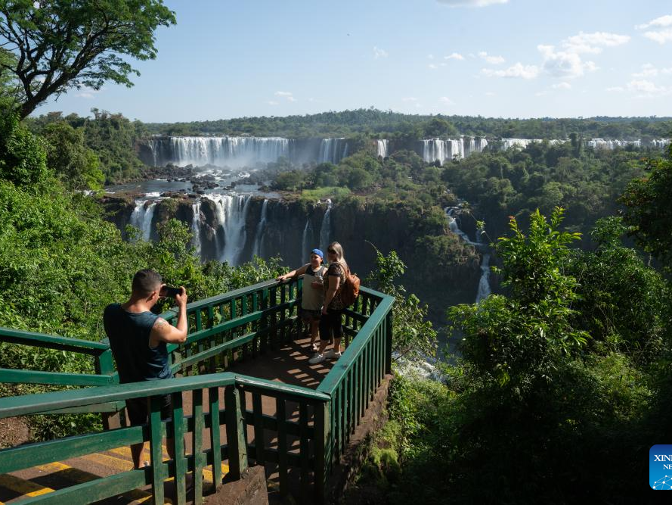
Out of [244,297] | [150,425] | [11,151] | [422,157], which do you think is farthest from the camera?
[422,157]

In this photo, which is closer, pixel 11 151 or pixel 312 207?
pixel 11 151

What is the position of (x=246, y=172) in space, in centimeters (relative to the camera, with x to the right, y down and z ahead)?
(-1100, -987, 6260)

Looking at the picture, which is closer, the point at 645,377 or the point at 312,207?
the point at 645,377

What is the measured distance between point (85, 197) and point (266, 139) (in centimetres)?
4869

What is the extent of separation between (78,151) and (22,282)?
20.4m

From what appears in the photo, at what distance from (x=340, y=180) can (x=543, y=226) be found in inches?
2043

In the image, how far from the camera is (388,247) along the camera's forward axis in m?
44.3

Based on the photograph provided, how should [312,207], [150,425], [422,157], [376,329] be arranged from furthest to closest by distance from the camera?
1. [422,157]
2. [312,207]
3. [376,329]
4. [150,425]

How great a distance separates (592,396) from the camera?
3.76 meters

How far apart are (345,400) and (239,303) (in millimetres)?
3623

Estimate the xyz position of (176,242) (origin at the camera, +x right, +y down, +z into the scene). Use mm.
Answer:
(-3515, -217, 11182)

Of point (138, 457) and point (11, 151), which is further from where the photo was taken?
point (11, 151)

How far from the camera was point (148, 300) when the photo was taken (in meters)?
2.91

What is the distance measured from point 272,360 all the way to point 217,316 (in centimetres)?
79

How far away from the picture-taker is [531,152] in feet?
193

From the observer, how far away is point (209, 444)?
3.81m

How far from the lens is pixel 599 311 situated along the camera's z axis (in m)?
8.59

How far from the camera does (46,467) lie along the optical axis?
2832 mm

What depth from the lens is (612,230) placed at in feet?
32.8

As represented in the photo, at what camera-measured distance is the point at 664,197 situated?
19.1 feet

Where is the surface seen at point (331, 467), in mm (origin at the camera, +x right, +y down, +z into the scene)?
(-30, 1412, 3348)

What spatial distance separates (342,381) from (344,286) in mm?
1667
